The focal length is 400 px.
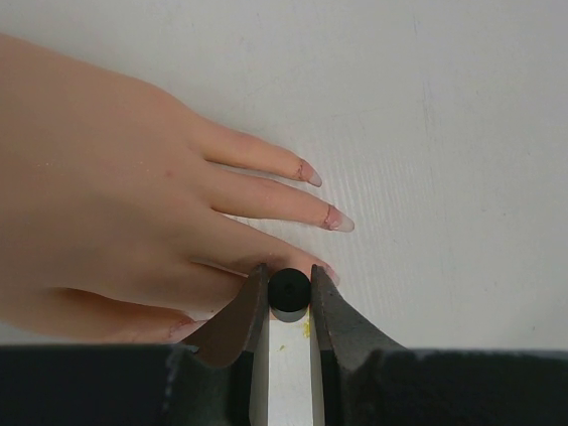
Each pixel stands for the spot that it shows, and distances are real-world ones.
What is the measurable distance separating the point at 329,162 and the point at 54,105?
122 mm

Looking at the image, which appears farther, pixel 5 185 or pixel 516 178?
pixel 516 178

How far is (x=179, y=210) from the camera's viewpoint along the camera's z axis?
0.13 metres

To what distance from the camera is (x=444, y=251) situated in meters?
0.24

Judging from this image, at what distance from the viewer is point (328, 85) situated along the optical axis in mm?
194

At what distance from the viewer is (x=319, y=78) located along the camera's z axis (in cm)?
19.1

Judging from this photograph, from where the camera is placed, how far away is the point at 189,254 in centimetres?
13.3

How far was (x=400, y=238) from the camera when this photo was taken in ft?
0.73

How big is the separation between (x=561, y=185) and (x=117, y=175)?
32.6 centimetres

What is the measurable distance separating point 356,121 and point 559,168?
20.3 centimetres

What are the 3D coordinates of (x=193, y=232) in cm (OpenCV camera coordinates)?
(-3.0, 0.6, 13.1)

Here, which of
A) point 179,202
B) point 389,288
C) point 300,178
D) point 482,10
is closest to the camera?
point 179,202

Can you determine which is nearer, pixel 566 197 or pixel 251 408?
pixel 251 408

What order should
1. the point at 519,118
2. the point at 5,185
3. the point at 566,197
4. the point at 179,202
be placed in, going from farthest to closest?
the point at 566,197 → the point at 519,118 → the point at 179,202 → the point at 5,185

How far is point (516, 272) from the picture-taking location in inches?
10.93

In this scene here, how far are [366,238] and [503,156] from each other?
0.13 metres

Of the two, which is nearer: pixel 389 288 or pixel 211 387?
pixel 211 387

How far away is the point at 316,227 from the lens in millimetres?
194

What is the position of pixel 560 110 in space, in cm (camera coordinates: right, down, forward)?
(21.2, -7.9, 29.7)

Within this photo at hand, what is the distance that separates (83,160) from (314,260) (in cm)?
10.3

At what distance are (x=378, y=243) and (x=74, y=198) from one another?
15.3cm

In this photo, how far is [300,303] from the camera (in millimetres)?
133

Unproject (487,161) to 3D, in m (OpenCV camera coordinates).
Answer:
(0.135, -0.034, 0.257)
